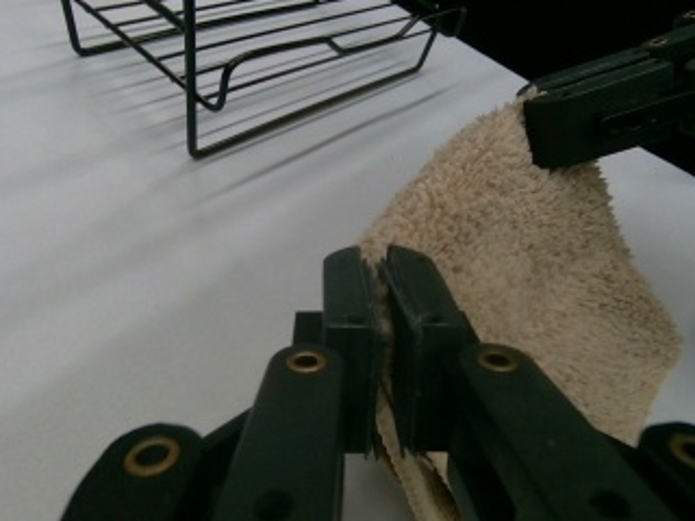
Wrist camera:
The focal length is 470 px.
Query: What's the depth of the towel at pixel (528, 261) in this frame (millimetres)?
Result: 137
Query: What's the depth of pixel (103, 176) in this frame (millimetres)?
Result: 204
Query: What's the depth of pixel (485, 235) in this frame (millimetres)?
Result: 129
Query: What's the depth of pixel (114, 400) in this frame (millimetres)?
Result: 146
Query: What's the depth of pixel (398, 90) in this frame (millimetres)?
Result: 319
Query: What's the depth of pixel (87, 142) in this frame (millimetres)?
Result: 216
